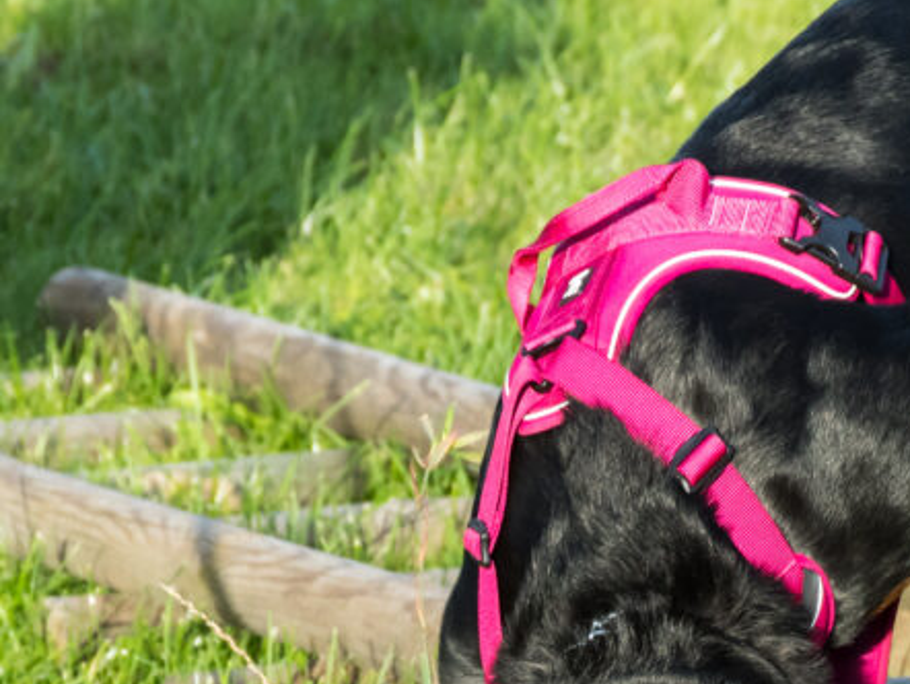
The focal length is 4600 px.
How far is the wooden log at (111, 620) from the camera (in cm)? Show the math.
Endpoints: (44, 623), (163, 611)
Physical size ≈ 26.5 cm
Size in the image = √((163 − 44)² + (623 − 611)²) = 120 px
Distance = focal length × physical size ÷ size in the image = 4600 × 26.5 ÷ 120 = 1015.8 cm
